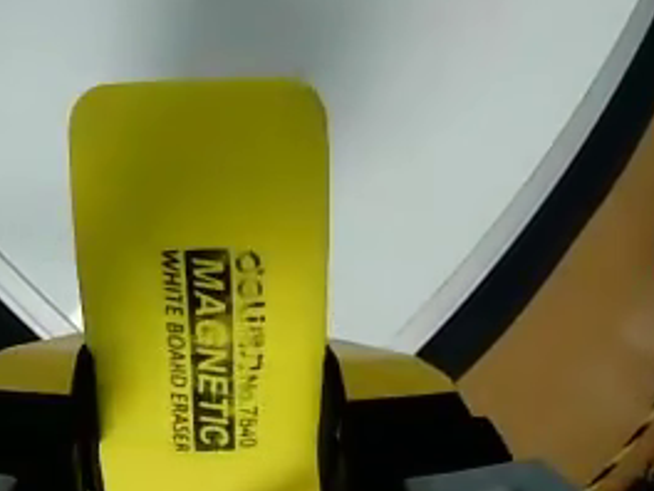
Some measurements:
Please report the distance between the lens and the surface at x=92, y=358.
Close to 9.4 cm.
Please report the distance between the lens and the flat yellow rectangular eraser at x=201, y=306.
Close to 9.5 cm.
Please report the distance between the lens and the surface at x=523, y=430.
Close to 33.6 cm.
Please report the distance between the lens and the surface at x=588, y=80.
Close to 27.3 cm.
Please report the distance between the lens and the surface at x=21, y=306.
Close to 22.3 cm.
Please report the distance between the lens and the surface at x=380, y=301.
Close to 26.6 cm.
